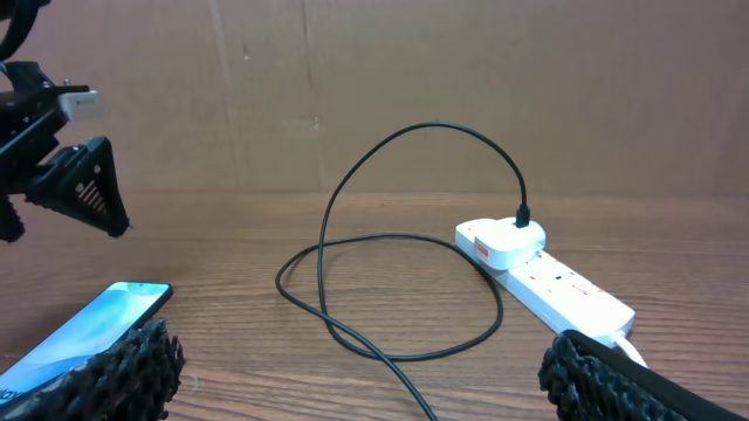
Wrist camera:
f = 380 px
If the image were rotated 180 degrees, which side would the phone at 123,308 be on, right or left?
right

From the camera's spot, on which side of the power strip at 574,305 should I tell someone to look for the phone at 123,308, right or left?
left

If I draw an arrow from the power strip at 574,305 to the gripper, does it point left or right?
left

